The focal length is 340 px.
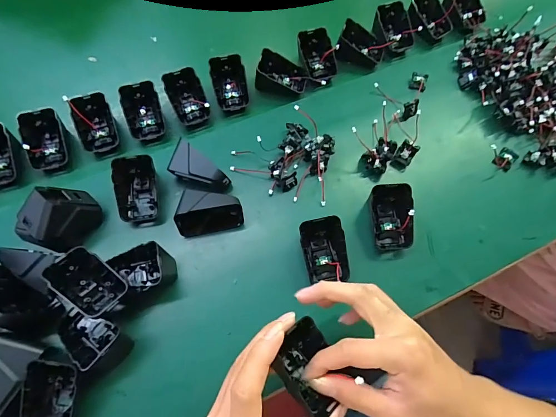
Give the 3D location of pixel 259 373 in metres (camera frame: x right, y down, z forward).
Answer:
(-0.012, 0.105, 0.215)

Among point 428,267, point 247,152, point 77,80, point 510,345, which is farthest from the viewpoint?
point 510,345

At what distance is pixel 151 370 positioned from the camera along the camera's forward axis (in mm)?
325

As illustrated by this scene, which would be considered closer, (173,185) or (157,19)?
(173,185)

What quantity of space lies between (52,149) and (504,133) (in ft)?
1.87

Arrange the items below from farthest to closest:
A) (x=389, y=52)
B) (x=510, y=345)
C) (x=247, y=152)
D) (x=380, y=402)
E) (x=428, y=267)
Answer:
(x=510, y=345), (x=389, y=52), (x=247, y=152), (x=428, y=267), (x=380, y=402)

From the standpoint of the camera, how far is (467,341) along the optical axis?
39.66 inches

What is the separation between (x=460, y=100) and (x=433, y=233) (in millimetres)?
209

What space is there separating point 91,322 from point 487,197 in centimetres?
46.4

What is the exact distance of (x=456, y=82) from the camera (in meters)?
0.47

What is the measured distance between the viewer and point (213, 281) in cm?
35.6

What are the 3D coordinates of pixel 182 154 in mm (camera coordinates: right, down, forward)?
(-104, -59, 371)

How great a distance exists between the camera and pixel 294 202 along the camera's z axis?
39.5cm

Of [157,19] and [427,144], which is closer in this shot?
[427,144]

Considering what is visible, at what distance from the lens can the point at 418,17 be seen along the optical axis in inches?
20.04

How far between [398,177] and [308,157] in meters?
0.12

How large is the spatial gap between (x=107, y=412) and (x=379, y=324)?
0.844 ft

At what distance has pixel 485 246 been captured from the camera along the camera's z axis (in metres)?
0.38

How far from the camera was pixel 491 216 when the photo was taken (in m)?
0.40

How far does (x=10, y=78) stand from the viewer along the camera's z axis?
0.69 meters

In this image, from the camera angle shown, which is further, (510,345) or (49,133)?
(510,345)

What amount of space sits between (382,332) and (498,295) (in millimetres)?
741

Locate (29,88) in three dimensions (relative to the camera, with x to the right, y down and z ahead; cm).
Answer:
(-52.5, -25.3, 71.5)
